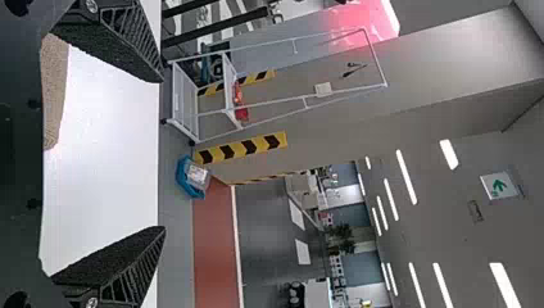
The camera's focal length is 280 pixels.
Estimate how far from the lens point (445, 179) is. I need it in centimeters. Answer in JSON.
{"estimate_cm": 415}
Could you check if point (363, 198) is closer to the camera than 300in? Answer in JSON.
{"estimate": false}
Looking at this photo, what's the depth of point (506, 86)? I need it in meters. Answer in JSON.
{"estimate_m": 1.90}
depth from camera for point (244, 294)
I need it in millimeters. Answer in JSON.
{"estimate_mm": 2804}
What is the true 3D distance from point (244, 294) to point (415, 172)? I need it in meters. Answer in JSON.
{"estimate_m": 4.31}
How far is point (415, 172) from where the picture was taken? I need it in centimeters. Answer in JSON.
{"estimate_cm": 559}
